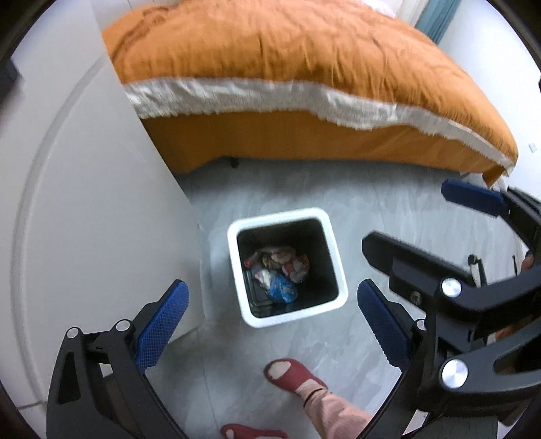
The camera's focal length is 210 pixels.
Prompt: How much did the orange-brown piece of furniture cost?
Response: The photograph cannot show this.

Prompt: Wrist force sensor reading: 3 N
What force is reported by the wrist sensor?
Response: 3 N

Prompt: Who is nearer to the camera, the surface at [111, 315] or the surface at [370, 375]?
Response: The surface at [111, 315]

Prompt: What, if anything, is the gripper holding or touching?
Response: Nothing that can be seen.

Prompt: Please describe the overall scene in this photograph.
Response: The photograph looks down at a grey floor on which a square white-rimmed container with a dark interior holds several crumpled items. Behind it is an orange-brown piece of furniture with a silvery trim, and a large pale surface stands on the left. Black gripper parts appear in the foreground, and a person's foot in a reddish sandal is visible near the bottom.

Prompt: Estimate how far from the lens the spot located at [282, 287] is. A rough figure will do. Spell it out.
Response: Five hundred ninety-five millimetres

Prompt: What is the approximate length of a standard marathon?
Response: About 42.2 kilometres.

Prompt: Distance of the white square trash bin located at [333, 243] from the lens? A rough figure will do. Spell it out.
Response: Four hundred four millimetres

